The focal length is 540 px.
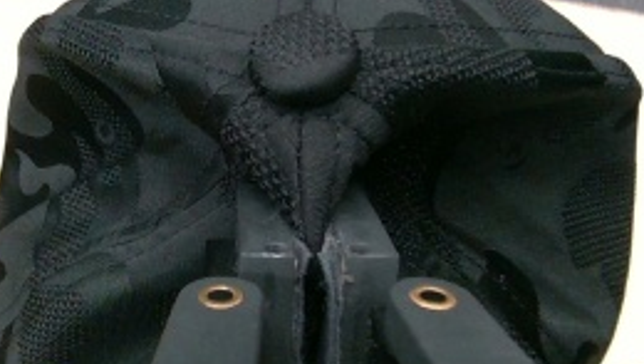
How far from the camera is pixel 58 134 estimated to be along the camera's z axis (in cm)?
10.4

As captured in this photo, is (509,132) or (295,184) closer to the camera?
(295,184)

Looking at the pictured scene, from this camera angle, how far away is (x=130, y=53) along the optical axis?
0.289ft

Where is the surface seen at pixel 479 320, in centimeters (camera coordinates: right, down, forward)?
(1.8, 1.7, 6.8)

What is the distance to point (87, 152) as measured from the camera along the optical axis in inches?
3.96

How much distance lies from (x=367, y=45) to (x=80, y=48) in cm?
4.9

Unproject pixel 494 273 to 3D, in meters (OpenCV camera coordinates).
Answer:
(0.031, 0.017, 0.104)

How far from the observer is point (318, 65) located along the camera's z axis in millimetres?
81

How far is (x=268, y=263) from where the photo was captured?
0.076m

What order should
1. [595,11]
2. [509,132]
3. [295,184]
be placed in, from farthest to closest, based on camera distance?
[595,11] > [509,132] > [295,184]

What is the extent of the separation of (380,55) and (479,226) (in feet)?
0.126

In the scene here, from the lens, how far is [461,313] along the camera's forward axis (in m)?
0.069

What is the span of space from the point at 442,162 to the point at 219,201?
4.0 cm

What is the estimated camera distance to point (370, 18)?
0.296ft

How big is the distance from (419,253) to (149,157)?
0.169 ft

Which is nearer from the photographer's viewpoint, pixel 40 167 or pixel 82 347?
pixel 82 347

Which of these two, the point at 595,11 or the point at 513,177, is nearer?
the point at 513,177

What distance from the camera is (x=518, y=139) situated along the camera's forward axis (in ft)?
0.332

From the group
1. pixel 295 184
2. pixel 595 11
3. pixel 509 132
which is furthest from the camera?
pixel 595 11

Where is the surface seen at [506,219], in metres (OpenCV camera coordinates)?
(0.033, 0.007, 0.105)

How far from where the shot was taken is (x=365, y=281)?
0.076 metres

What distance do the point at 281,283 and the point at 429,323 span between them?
0.070 feet

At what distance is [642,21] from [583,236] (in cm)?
44.6
